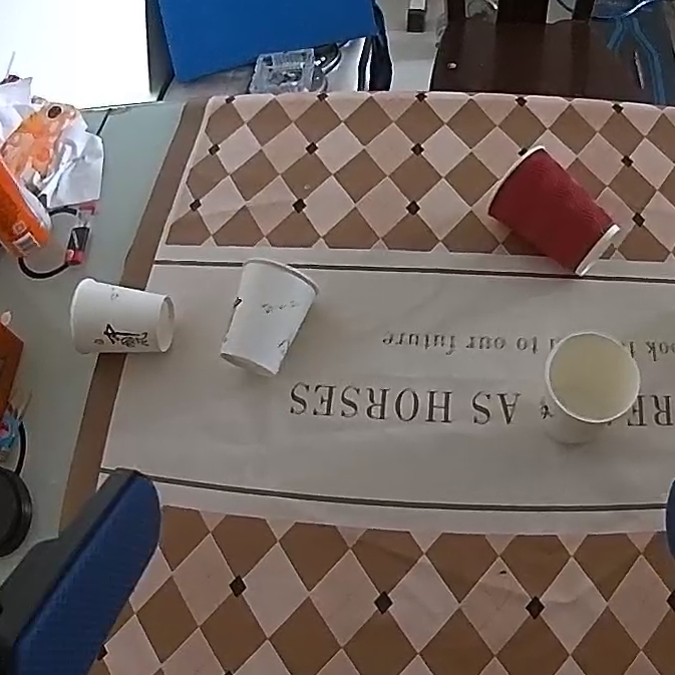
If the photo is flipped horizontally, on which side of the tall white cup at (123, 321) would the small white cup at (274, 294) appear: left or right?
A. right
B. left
B

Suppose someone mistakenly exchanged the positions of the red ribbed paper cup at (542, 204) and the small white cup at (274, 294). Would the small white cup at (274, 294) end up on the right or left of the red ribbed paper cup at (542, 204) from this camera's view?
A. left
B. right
B

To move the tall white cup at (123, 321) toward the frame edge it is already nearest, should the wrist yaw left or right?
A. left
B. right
B

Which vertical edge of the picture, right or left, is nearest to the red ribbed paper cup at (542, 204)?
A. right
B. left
A

